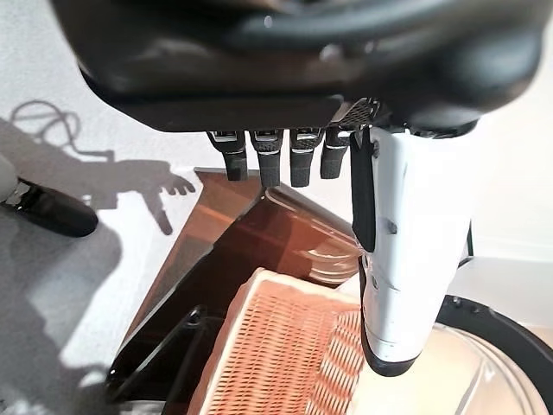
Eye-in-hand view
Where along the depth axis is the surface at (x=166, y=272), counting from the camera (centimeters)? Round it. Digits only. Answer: 60
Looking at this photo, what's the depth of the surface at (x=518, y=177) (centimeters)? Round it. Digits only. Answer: 131
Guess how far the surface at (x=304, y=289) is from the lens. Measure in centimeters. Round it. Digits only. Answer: 30
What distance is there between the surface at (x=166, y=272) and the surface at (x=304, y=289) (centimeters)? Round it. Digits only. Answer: 41
